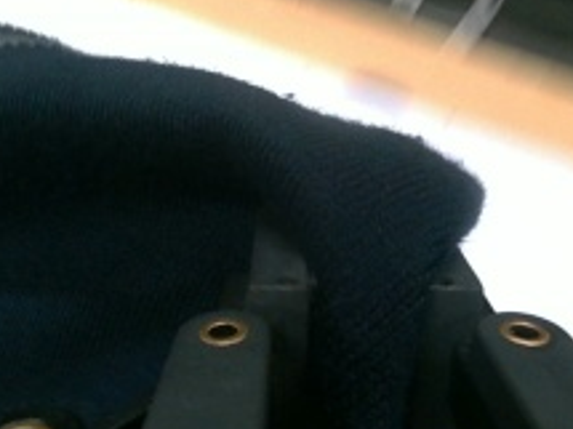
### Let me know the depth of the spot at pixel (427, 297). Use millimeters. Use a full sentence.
The depth of the spot at pixel (427, 297) is 81 millimeters.

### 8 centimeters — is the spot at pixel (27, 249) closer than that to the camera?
No

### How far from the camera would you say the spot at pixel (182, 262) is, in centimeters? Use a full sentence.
The spot at pixel (182, 262) has a depth from the camera of 14.0 centimeters.

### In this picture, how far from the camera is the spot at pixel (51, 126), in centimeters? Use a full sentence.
From the lens, the spot at pixel (51, 126) is about 12.4 centimeters away.

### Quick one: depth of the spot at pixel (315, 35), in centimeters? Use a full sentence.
The spot at pixel (315, 35) is at a depth of 35.9 centimeters.

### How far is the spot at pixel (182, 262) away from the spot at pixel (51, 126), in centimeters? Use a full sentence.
The spot at pixel (182, 262) and the spot at pixel (51, 126) are 4.2 centimeters apart.

